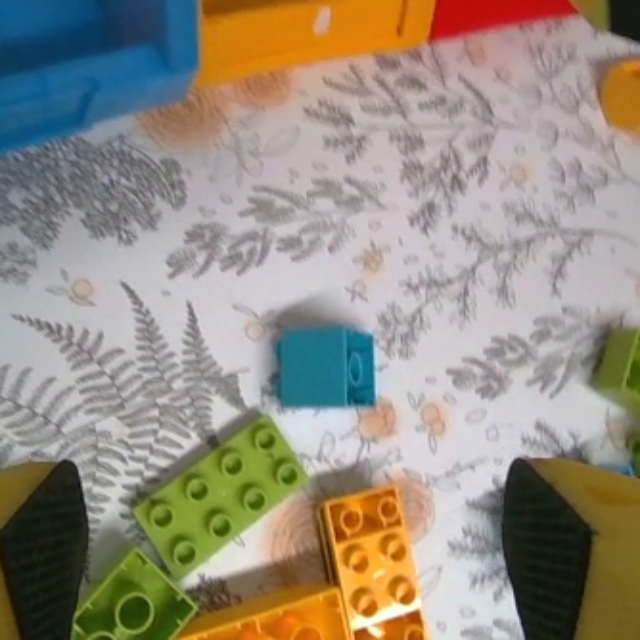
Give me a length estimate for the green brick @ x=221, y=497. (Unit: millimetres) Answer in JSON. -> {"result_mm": 62}
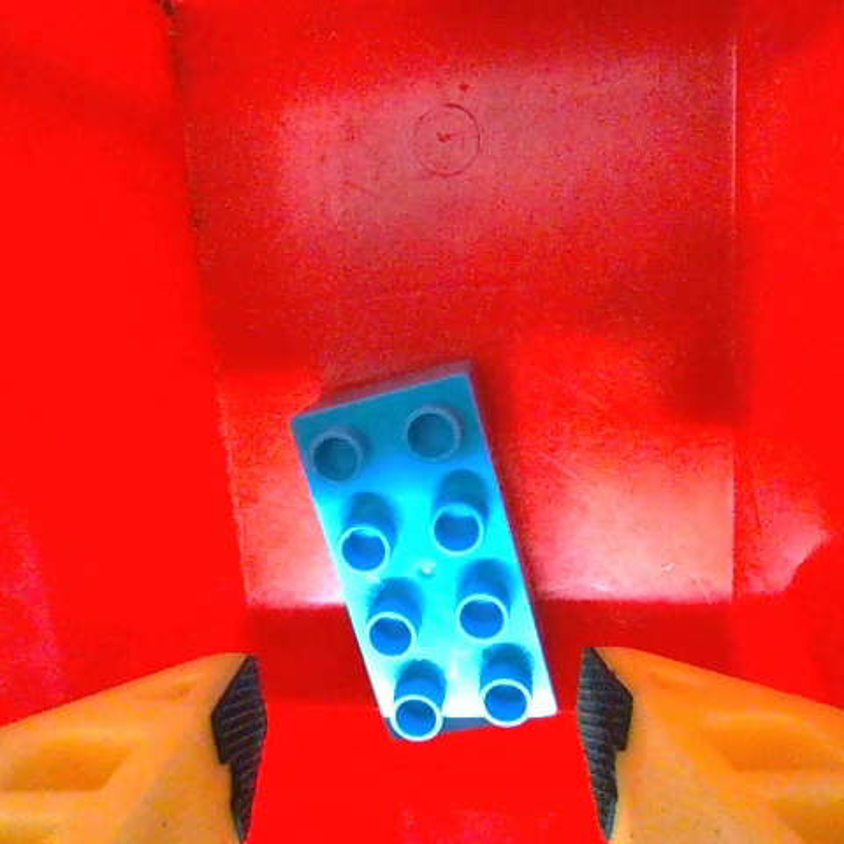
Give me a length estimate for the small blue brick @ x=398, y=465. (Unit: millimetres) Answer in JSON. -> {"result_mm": 63}
